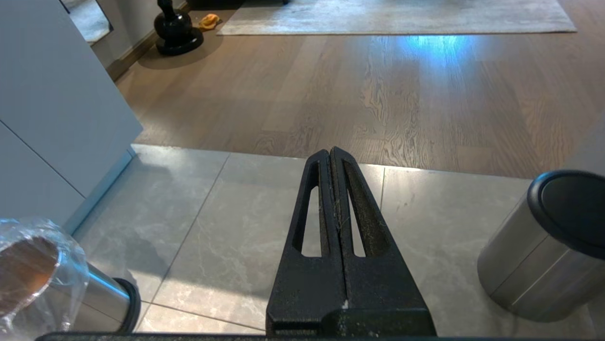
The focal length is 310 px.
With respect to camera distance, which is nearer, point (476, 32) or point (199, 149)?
point (199, 149)

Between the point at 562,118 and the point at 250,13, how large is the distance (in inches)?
73.30

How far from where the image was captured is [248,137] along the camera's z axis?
4.080 feet

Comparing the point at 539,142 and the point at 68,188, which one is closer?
the point at 68,188

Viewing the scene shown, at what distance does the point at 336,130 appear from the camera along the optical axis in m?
1.210

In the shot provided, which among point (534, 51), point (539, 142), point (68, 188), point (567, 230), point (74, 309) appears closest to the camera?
point (567, 230)

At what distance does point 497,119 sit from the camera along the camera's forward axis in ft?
3.771

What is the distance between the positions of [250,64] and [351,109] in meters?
0.667

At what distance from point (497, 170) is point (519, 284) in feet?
1.439

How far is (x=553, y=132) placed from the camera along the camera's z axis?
1.076 metres

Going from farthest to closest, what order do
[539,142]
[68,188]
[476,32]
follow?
[476,32] > [539,142] > [68,188]

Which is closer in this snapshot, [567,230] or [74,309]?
[567,230]

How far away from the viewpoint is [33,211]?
85.4cm

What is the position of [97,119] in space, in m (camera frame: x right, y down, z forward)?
(-0.673, -0.169, 1.012)

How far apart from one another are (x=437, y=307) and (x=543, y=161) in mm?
643

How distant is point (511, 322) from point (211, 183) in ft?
3.126

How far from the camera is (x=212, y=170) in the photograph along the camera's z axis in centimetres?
114.1

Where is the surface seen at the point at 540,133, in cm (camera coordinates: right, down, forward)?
(84.8, -13.0, 107.6)

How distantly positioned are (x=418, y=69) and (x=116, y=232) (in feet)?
4.576

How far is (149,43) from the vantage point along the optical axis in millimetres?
1972

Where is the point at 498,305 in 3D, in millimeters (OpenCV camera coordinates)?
(473, 324, 728)

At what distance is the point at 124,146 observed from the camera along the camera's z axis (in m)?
1.121

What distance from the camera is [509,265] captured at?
67.4 cm
